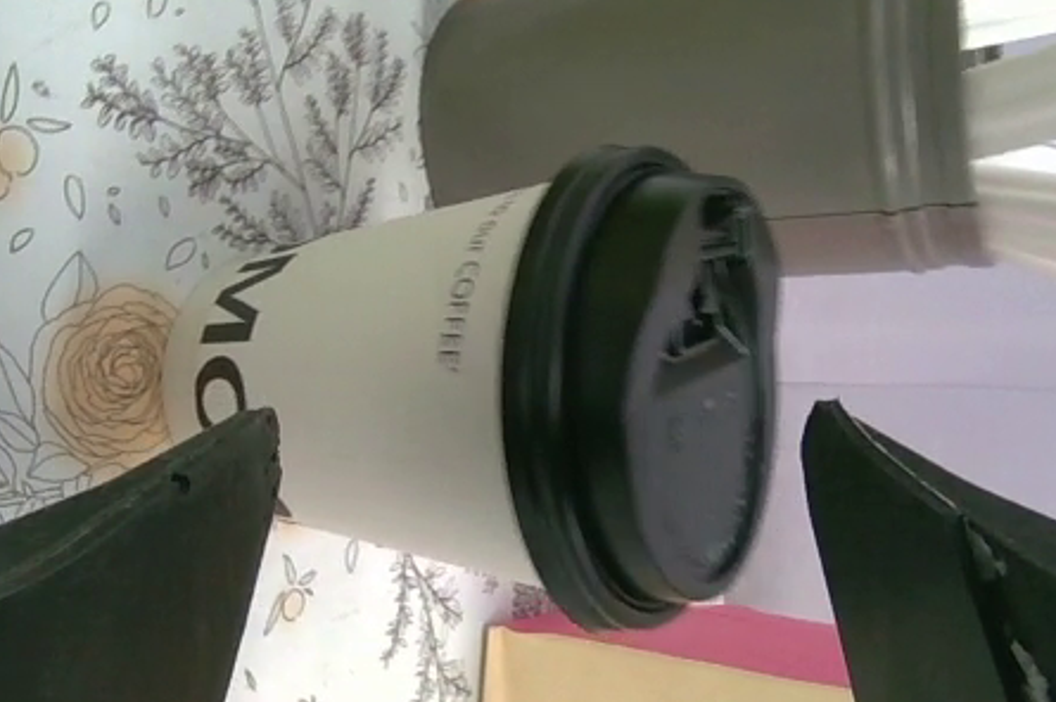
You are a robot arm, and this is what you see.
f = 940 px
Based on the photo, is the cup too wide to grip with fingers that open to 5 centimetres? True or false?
true
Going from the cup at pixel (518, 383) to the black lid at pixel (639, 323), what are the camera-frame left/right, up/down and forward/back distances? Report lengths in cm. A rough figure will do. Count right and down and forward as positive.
+2, -1, +0
